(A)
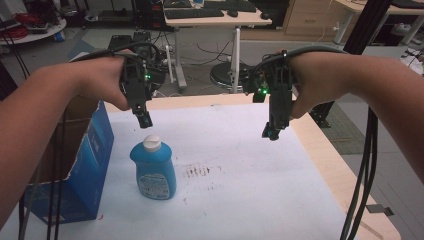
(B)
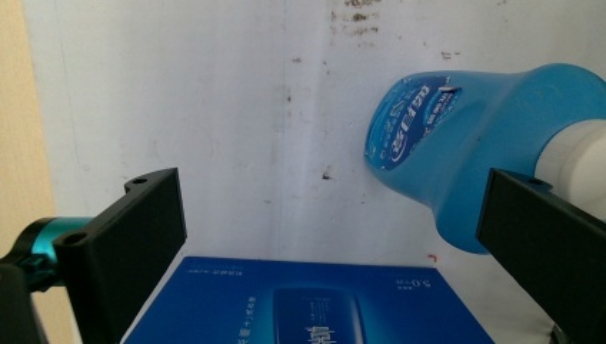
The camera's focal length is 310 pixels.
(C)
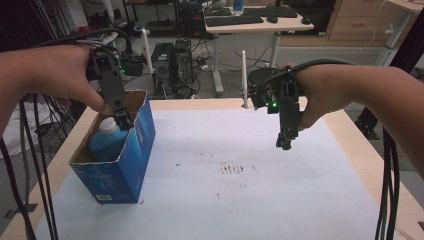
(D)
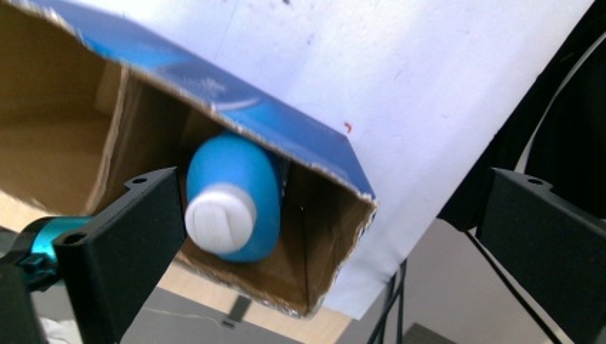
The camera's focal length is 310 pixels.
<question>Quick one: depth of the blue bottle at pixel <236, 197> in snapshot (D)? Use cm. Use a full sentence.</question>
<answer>The picture puts the blue bottle at pixel <236, 197> in snapshot (D) at a depth of 15 cm.</answer>
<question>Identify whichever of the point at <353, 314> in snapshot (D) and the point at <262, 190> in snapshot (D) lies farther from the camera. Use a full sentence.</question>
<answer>Between the point at <353, 314> in snapshot (D) and the point at <262, 190> in snapshot (D), the object deeper in the scene is the point at <353, 314> in snapshot (D).</answer>
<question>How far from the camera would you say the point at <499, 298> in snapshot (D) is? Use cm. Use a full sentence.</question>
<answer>The distance from the camera to the point at <499, 298> in snapshot (D) comes out to 126 cm.</answer>
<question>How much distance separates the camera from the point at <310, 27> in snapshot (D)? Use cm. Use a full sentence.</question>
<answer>The camera sees the point at <310, 27> in snapshot (D) at a depth of 30 cm.</answer>
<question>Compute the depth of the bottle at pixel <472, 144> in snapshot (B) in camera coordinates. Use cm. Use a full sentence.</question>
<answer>Relative to the camera, the bottle at pixel <472, 144> in snapshot (B) sits at a depth of 12 cm.</answer>
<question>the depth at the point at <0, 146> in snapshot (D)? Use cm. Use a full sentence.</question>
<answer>The picture puts the point at <0, 146> in snapshot (D) at a depth of 21 cm.</answer>
